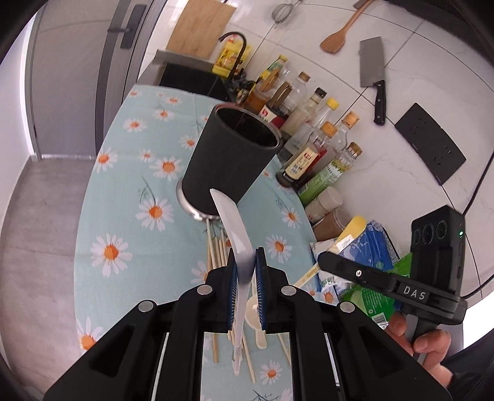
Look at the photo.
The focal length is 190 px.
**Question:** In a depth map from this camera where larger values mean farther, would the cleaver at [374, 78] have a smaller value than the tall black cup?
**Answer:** no

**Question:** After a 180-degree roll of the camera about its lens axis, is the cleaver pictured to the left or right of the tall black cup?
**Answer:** left

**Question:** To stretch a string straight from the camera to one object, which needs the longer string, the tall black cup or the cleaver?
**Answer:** the cleaver

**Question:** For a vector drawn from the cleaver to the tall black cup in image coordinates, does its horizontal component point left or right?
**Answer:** left

